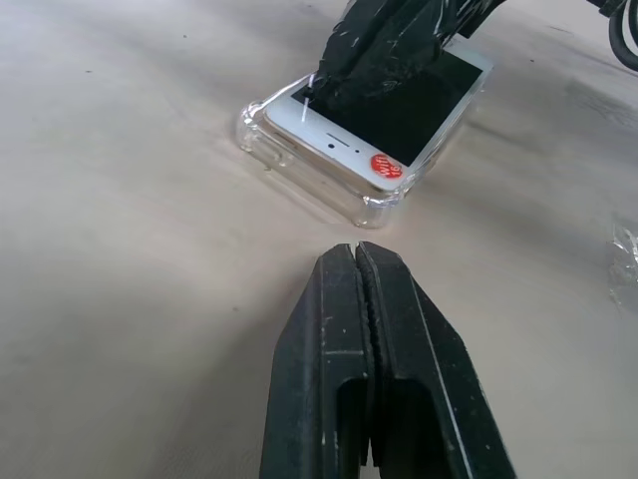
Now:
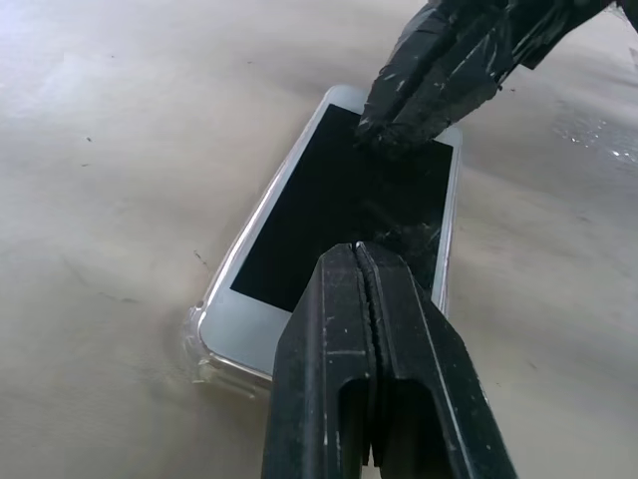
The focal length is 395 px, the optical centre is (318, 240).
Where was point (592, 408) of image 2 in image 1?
[561, 260]
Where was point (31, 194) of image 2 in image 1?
[135, 56]
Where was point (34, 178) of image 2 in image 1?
[136, 47]
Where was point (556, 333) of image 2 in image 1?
[539, 213]
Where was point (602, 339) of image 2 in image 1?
[576, 224]
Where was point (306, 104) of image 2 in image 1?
hidden
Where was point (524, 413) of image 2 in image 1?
[507, 251]
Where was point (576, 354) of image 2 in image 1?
[554, 228]
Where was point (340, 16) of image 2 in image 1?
out of view
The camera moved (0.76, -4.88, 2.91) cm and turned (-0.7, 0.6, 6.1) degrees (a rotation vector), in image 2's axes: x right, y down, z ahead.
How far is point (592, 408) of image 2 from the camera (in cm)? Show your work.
Same point in image 1: (561, 260)
Lens distortion: small
With the camera's turn undone = (561, 260) rotated by (0.7, -0.6, -6.1) degrees = (556, 230)
Shift in y = 230 - 408 = -178 px
Pixels from centre = 230 - 240 = -10 px
Depth = (focal length · move down - pixels from centre · move ahead) / shift = (395 · (-4.88) - (-10) · 2.91) / (-178) = (-1927.6 - (-29.1)) / (-178) = -1898.5 / (-178) = 10.7 cm
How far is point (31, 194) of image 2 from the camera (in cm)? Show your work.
Same point in image 1: (135, 56)
Lens distortion: small
With the camera's turn undone = (135, 56) rotated by (0.7, -0.6, -6.1) degrees = (110, 70)
Shift in y = 70 - 194 = -124 px
Pixels from centre = 70 - 240 = -170 px
Depth = (focal length · move down - pixels from centre · move ahead) / shift = (395 · (-4.88) - (-170) · 2.91) / (-124) = (-1927.6 - (-494.7)) / (-124) = -1432.9 / (-124) = 11.6 cm
